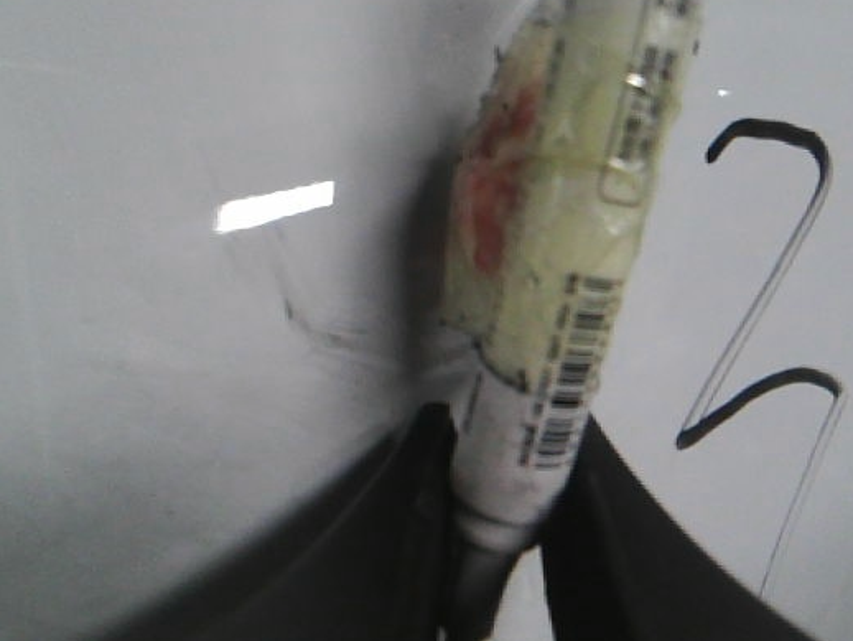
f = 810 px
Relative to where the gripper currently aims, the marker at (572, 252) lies 0.7 centimeters to the right and 4.2 centimeters up.
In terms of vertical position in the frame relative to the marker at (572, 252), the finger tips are further down.
